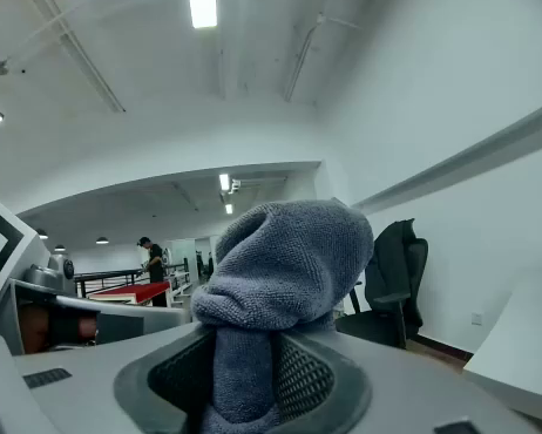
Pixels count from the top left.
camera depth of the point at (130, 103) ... 6.3 feet
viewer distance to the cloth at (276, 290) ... 0.3 feet
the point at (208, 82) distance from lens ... 6.7 feet
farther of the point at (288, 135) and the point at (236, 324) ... The point at (288, 135)
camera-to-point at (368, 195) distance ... 5.9 feet
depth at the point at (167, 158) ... 6.3 feet
